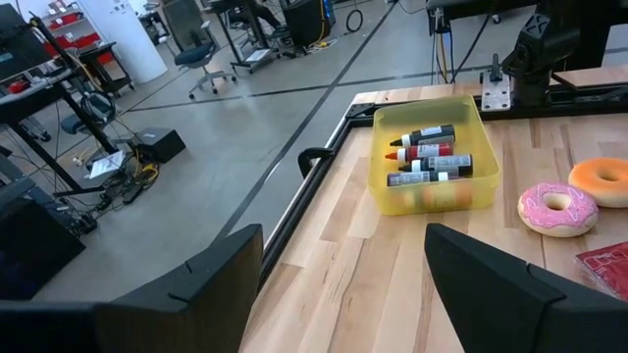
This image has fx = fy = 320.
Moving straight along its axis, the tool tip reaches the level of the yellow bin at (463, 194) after 32.9 cm.
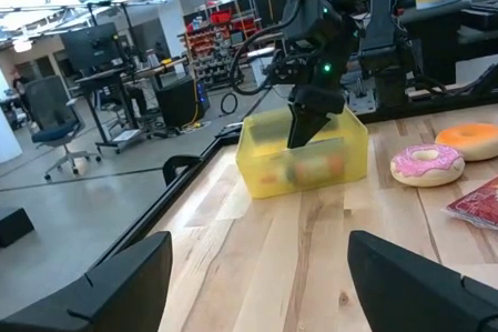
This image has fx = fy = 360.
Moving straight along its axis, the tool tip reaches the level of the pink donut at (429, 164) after 31.8 cm.
